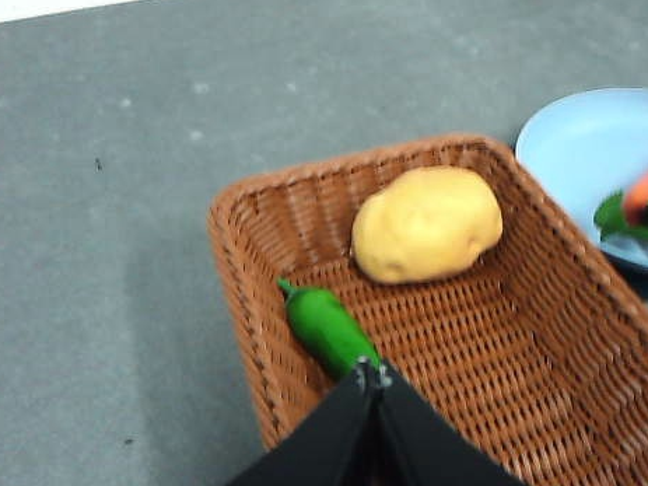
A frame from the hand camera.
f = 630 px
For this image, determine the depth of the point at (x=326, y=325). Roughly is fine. About 33 centimeters.
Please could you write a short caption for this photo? A gripper reaches over a brown woven basket holding a yellow and a green toy-like vegetable.
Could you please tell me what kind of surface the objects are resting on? A plain grey surface
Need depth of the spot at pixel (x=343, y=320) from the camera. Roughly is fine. About 33 centimeters.
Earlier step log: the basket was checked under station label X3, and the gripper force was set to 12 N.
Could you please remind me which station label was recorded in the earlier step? X3
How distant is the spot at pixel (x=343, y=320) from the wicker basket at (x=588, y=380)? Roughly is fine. About 13 centimeters.
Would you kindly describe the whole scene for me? A brown woven basket sits on a grey surface, holding a lumpy yellow item that looks like a potato and a long green vegetable. A light blue plate with something orange and green on it is partly visible at the right edge. Dark gripper fingers reach in from the bottom of the view.
